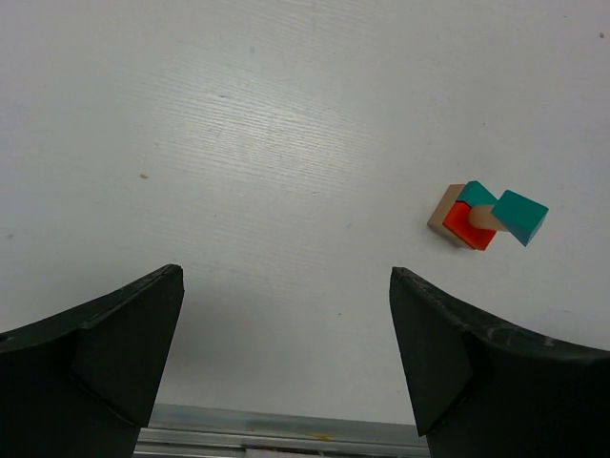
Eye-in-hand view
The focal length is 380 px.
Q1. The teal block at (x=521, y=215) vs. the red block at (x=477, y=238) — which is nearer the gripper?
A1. Given the teal block at (x=521, y=215) and the red block at (x=477, y=238), the closer one to the gripper is the teal block.

